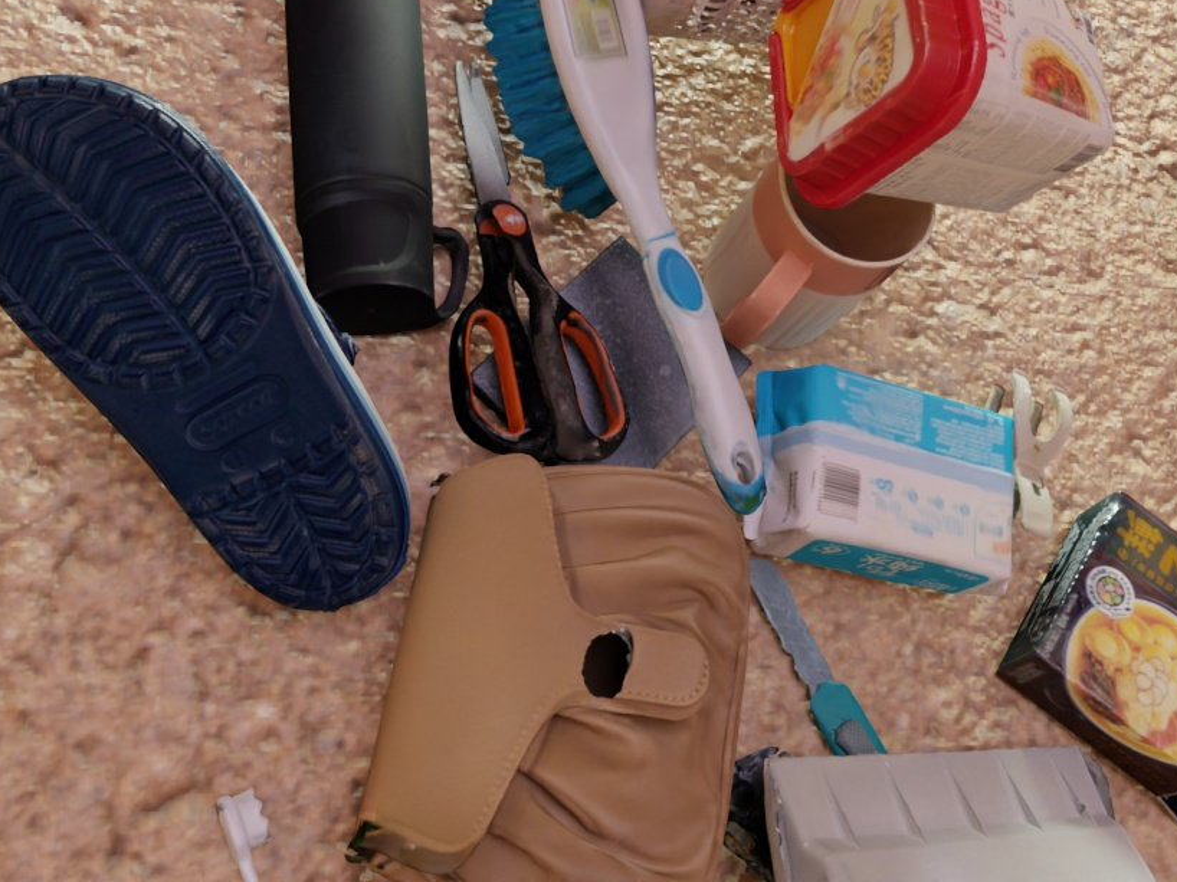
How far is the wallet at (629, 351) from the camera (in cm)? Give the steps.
Endpoints: (477, 392), (644, 275)
Real size ≈ 10.1 cm
Apparent size = √((644 - 477)² + (392 - 275)²) = 204 px
Focal length ≈ 1320 px
Distance from the camera = focal length × real size / apparent size = 1320 × 10.1 / 204 = 65.4 cm
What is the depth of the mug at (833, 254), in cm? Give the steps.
Endpoints: (738, 348), (889, 198)
Real size ≈ 10.6 cm
Apparent size = √((889 - 738)² + (348 - 198)²) = 213 px
Distance from the camera = focal length × real size / apparent size = 1320 × 10.6 / 213 = 65.7 cm
